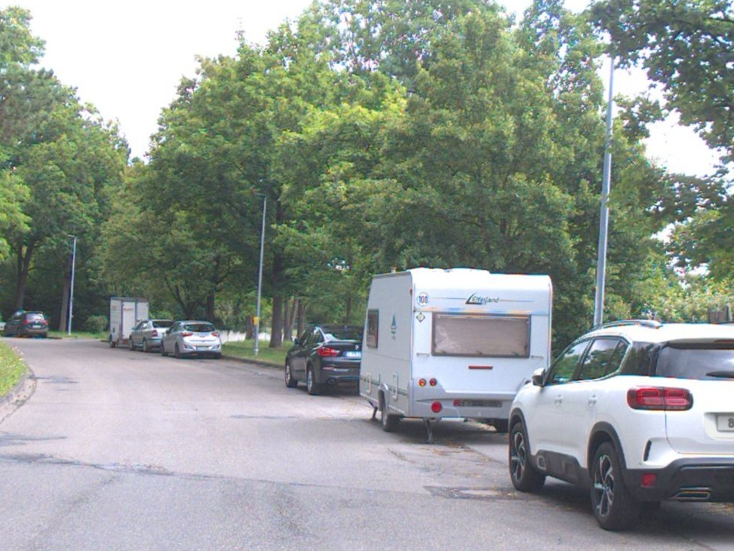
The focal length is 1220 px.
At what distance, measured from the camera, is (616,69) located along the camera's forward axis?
1569 cm

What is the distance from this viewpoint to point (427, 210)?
99.8 ft

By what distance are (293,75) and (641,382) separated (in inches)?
1639

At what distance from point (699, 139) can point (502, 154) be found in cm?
1056

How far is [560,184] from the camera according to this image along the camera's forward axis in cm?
3116

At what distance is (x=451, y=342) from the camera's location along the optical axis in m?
17.9

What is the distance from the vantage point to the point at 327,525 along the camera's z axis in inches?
384

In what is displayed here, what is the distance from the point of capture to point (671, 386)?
31.6 feet

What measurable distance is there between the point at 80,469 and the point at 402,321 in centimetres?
664

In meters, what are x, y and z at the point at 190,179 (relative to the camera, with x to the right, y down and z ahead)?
(-7.18, -3.70, 49.57)

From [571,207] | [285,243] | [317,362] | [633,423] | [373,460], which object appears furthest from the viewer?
[285,243]

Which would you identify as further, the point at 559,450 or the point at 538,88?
the point at 538,88

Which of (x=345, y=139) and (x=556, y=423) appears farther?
(x=345, y=139)

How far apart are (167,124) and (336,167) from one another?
15411 millimetres

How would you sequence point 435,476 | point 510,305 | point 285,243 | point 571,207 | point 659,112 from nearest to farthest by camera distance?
point 435,476
point 659,112
point 510,305
point 571,207
point 285,243

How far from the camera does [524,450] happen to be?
42.0 ft

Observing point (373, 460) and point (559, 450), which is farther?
point (373, 460)

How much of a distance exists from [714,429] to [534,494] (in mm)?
2940

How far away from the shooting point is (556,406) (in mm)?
11752

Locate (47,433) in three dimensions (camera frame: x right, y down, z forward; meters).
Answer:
(-4.74, 2.23, 17.91)

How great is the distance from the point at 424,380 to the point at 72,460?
5.50 metres

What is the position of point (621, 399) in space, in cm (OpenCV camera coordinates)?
(210, 98, 1006)

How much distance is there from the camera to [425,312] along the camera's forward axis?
17.8 meters
